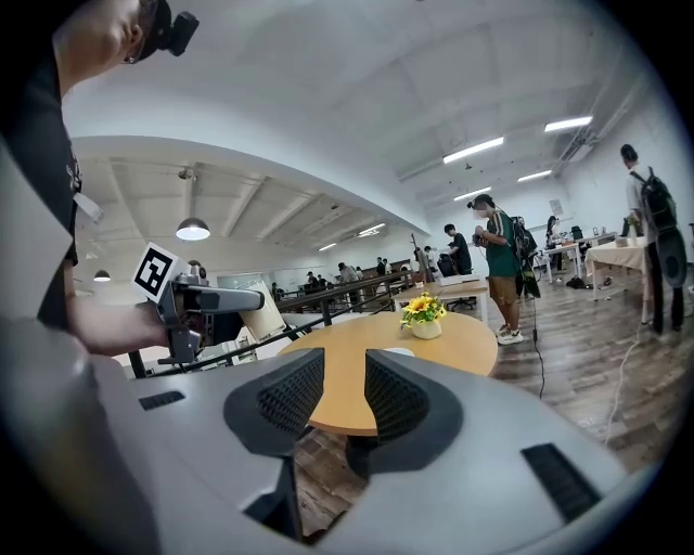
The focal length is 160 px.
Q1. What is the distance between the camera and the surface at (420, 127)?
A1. 243.1 cm

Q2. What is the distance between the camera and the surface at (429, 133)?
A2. 259.3 cm

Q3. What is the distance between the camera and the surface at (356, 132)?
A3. 250.7 cm

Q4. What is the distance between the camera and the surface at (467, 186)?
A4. 448.9 cm

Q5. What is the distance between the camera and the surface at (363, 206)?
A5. 255.7 cm

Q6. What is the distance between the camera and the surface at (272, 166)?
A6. 127.6 cm

